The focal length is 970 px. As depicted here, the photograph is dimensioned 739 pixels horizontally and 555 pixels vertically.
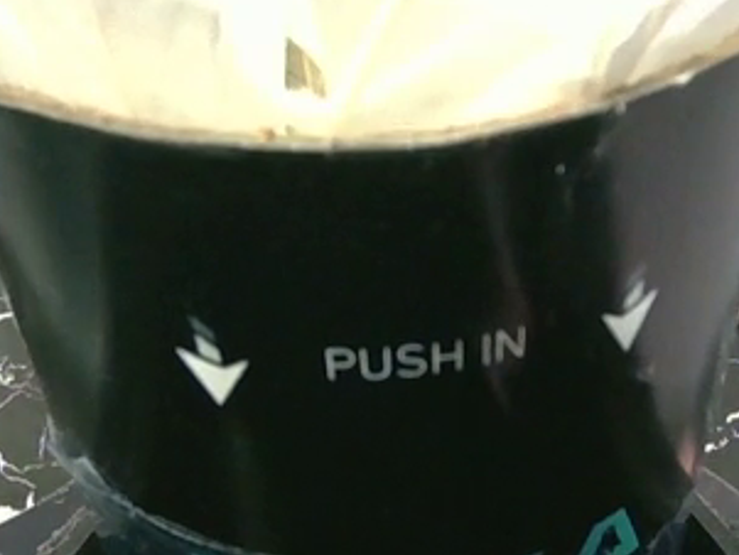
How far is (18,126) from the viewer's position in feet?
0.187

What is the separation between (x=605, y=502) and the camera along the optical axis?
0.076 m

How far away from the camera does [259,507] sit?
6.9 centimetres

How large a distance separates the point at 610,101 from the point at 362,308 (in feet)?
0.061

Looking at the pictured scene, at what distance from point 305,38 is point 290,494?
0.031m

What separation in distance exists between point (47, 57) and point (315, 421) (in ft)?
0.094

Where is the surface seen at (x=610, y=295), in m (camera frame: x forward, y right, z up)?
(0.063, 0.016, -0.001)

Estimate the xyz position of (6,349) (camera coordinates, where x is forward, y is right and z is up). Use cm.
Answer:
(46.7, -17.3, -3.5)

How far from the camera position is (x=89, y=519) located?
0.340 ft

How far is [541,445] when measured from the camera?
6.8cm

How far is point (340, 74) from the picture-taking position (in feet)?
0.193

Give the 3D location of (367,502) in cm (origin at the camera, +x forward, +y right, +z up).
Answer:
(6.8, 0.0, -1.6)

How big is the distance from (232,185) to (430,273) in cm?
1.3

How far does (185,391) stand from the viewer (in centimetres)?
6.4

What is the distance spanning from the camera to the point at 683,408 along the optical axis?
7.7 centimetres

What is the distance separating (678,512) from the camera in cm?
9.0

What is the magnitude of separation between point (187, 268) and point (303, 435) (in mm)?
14
